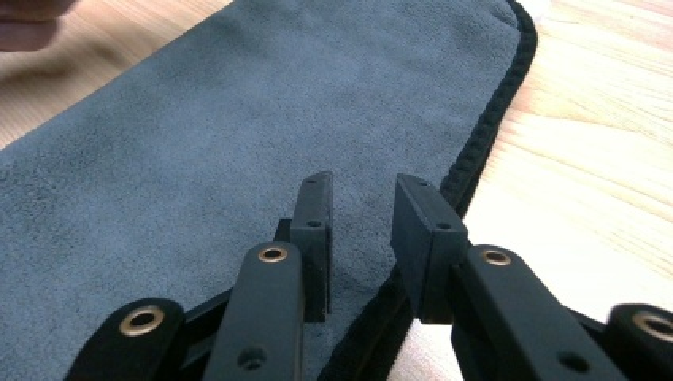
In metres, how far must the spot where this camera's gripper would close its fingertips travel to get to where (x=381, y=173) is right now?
0.059

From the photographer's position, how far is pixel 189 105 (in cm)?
19.5

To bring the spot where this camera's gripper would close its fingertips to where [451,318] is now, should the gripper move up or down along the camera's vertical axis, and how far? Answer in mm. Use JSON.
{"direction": "down", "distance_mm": 22}

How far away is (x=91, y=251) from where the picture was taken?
14.4 centimetres

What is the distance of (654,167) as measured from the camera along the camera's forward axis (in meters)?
0.177

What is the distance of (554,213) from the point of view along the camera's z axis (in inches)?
6.34

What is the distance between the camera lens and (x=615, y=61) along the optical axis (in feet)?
0.745

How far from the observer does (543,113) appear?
0.647 feet

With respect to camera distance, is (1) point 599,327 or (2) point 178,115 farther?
(2) point 178,115

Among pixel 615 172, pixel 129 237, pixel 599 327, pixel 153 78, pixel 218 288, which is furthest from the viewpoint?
pixel 153 78

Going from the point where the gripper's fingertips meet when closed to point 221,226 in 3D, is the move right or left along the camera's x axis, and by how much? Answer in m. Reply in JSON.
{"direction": "left", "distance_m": 0.059}

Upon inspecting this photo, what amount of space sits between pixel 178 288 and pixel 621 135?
0.237m

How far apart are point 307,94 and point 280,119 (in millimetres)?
25

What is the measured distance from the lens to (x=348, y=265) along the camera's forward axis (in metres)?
0.132

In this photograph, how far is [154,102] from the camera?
7.71 inches

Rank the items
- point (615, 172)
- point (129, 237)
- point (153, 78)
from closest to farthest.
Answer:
point (129, 237) → point (615, 172) → point (153, 78)

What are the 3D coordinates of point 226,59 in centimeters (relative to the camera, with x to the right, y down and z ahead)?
(-6.9, -8.4, 21.8)

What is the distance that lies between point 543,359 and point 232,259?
0.118 m

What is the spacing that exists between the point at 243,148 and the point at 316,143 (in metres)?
0.037

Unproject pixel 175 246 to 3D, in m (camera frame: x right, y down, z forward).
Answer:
(-0.068, 0.024, 0.146)

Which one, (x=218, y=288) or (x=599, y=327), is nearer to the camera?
(x=599, y=327)

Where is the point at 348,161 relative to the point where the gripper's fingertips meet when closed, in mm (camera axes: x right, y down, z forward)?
(-2, -23, 59)

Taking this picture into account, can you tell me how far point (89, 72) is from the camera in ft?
0.741

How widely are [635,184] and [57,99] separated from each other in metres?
0.329

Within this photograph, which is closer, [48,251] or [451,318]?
[451,318]

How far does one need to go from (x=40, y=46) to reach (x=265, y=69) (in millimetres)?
118

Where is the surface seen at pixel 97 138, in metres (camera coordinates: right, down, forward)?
(-0.124, -0.027, 0.178)
